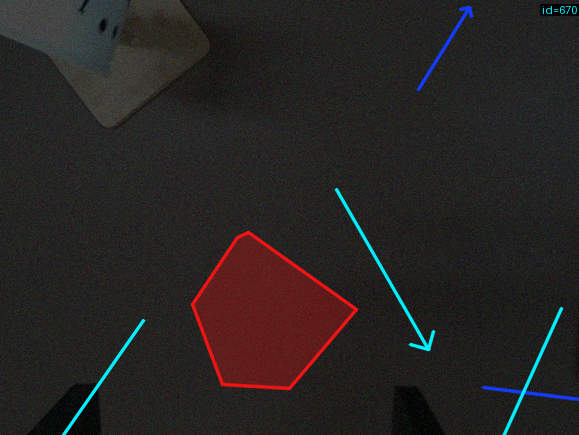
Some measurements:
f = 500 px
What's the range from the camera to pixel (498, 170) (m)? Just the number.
0.584
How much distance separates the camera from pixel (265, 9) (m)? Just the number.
0.571
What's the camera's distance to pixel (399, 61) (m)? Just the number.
0.573
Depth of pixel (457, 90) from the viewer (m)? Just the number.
0.575
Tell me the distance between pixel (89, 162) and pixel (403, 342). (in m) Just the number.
0.441
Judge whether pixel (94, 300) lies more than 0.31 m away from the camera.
Yes.
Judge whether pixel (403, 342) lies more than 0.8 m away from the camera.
No.
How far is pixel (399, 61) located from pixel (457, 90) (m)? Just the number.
0.074
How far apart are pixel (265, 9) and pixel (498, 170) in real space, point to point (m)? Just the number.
0.327
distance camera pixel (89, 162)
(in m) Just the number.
0.598
